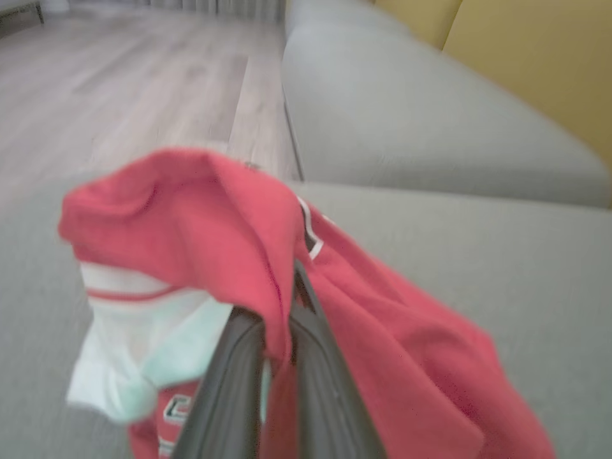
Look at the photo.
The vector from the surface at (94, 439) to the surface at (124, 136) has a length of 116.5 centimetres.
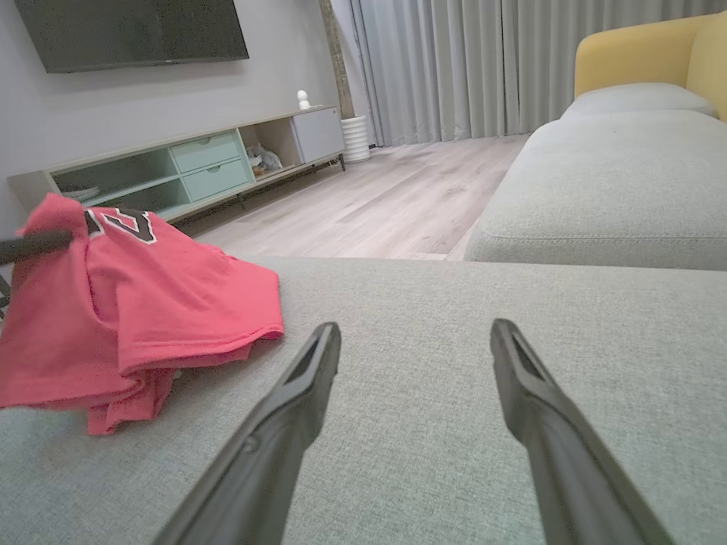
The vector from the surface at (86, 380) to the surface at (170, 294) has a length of 7.9 centimetres.
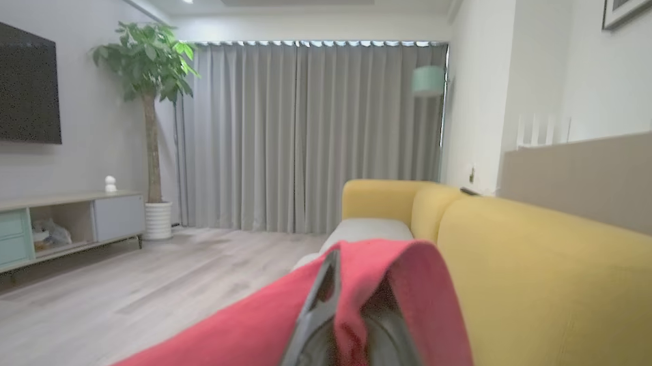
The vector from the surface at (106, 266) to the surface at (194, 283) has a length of 79.7 centimetres.
